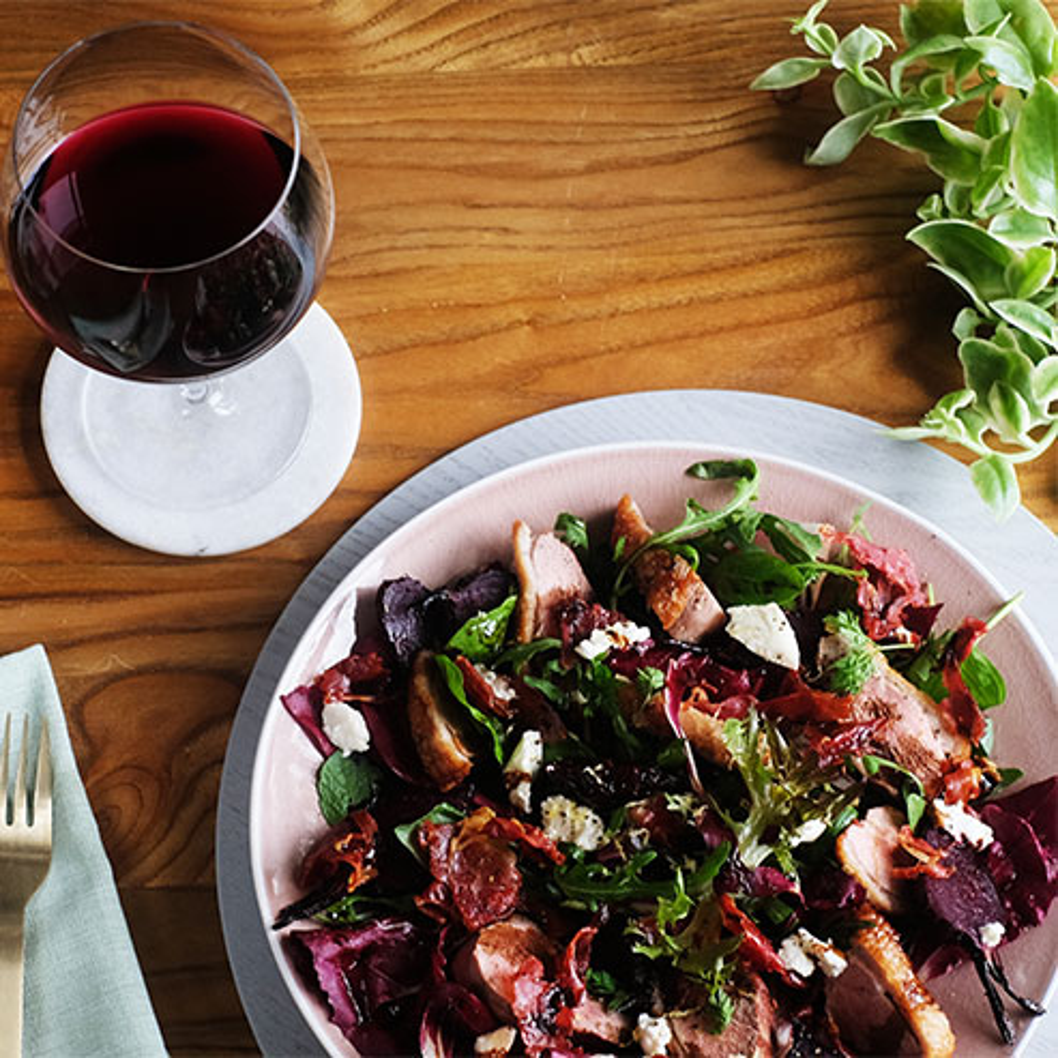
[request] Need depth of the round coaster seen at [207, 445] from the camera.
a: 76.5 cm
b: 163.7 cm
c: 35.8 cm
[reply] a
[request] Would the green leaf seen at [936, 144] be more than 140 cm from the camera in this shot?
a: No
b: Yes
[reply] a
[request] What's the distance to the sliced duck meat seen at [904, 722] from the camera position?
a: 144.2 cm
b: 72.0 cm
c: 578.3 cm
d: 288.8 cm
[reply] b
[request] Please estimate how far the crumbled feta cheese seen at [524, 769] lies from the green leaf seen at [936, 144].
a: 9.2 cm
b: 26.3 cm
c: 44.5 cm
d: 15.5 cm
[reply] b
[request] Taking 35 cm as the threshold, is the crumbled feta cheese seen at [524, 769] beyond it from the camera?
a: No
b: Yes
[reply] b
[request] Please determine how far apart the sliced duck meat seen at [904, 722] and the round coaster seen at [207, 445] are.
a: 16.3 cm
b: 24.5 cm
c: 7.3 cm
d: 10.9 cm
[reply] b
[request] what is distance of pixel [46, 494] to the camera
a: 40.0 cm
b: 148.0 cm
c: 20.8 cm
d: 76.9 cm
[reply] d
